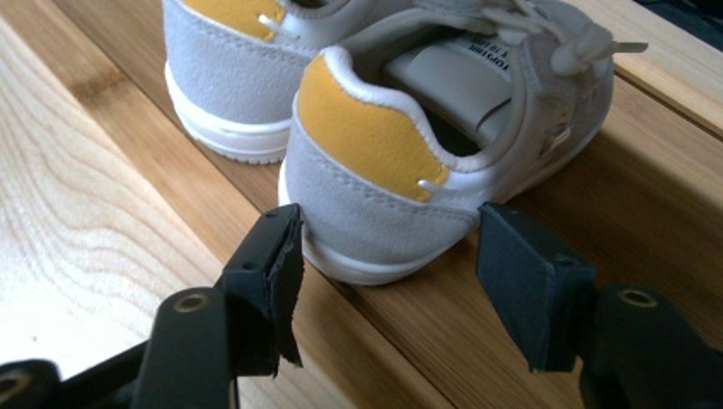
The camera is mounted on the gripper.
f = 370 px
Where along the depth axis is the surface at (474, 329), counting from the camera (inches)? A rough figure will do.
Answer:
About 5 inches from the camera.
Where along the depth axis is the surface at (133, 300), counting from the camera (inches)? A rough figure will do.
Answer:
About 5 inches from the camera.
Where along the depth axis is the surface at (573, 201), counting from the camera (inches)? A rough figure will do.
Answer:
About 6 inches from the camera.
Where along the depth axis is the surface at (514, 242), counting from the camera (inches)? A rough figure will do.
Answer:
About 3 inches from the camera.
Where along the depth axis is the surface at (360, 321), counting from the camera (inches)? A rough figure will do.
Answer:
About 5 inches from the camera.
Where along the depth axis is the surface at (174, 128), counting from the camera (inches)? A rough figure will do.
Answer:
About 6 inches from the camera.
